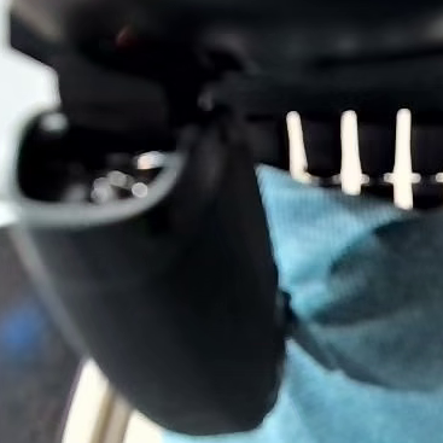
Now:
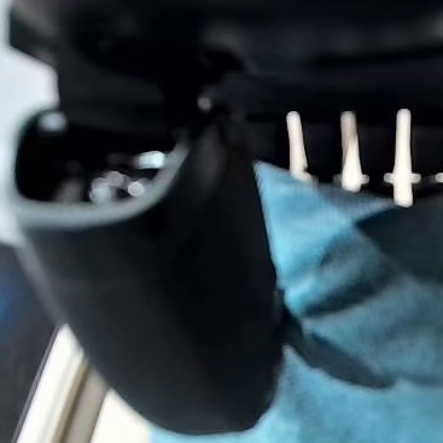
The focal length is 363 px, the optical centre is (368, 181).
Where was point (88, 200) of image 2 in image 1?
on the gripper
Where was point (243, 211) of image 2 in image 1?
on the gripper
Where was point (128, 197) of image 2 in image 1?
on the gripper
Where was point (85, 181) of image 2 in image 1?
on the gripper
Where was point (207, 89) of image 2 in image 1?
on the gripper
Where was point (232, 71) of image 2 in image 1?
on the gripper
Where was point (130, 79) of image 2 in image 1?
on the gripper
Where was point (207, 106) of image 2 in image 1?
on the gripper
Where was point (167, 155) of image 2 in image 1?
on the gripper
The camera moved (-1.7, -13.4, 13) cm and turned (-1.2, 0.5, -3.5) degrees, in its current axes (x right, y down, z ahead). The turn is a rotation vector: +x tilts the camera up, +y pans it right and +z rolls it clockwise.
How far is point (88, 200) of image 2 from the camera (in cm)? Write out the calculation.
In image 1: it moves with the camera, so can't triangulate
Estimated depth ≈ 5.6 cm
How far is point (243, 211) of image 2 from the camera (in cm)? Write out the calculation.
In image 1: it moves with the camera, so can't triangulate
Estimated depth ≈ 6.9 cm
